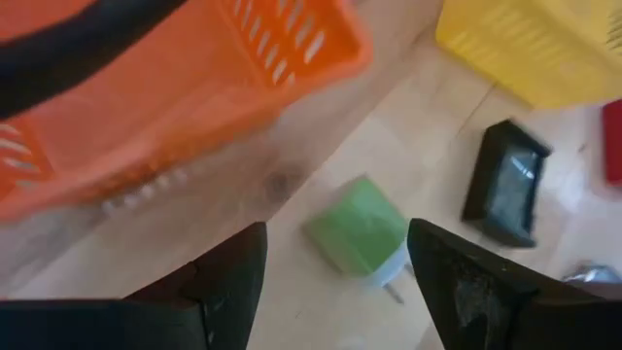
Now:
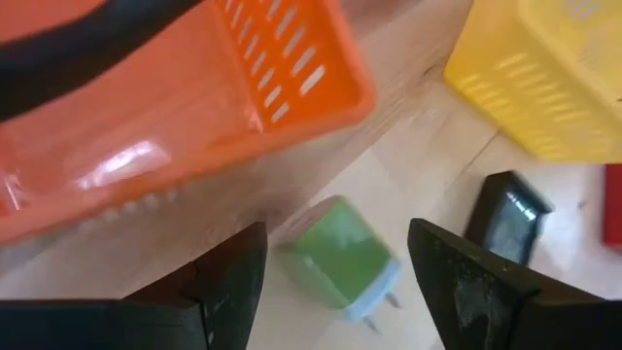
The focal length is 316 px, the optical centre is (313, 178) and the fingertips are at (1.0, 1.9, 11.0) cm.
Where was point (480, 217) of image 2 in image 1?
[484, 168]
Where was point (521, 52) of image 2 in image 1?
[503, 3]
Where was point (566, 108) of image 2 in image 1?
[553, 52]
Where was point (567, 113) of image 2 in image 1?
[555, 57]
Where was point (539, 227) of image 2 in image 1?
[541, 170]
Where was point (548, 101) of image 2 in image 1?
[536, 49]
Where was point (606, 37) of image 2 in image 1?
out of view
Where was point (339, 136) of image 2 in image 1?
[342, 102]
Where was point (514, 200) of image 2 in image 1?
[514, 148]
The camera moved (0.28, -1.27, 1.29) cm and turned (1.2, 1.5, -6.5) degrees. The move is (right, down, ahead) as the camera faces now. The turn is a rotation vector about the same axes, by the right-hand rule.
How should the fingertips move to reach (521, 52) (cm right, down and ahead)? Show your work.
Same point in image 1: (503, 3)
Lens distortion: small
With the camera's turn undone = (503, 3) rotated by (-1.2, -1.5, 6.5) degrees = (508, 36)
Shift in y = 36 − 52 = -16 px
Pixels from centre = 36 − 178 = -142 px
Depth = (focal length × move down − pixels from centre × move ahead) ÷ shift = (316 × (-1.27) − (-142) × 1.29) ÷ (-16) = (-401.32 − (-183.18)) ÷ (-16) = -218.14 ÷ (-16) = 13.6 cm
Right of the camera ≈ 9.1 cm
Down from the camera ≈ -5.5 cm
From the fingertips = (right, down, depth) − fingertips = (9.1, -5.5, 13.6) − (1.0, 1.9, 11.0) = (8.1, -7.4, 2.6) cm
Would the fingertips close on that exact spot? no
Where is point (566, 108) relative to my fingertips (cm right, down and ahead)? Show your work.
Same point in image 1: (553, 52)
Lens distortion: small
With the camera's turn undone = (553, 52) rotated by (-1.2, -1.5, 6.5) degrees = (550, 89)
Shift in y = 89 − 108 = -19 px
Pixels from centre = 89 − 178 = -89 px
Depth = (focal length × move down − pixels from centre × move ahead) ÷ shift = (316 × (-1.27) − (-89) × 1.29) ÷ (-19) = (-401.32 − (-114.81)) ÷ (-19) = -286.51 ÷ (-19) = 15.1 cm
Right of the camera ≈ 12.3 cm
Down from the camera ≈ -3.4 cm
From the fingertips = (right, down, depth) − fingertips = (12.3, -3.4, 15.1) − (1.0, 1.9, 11.0) = (11.3, -5.3, 4.1) cm
Would the fingertips close on that exact spot? no
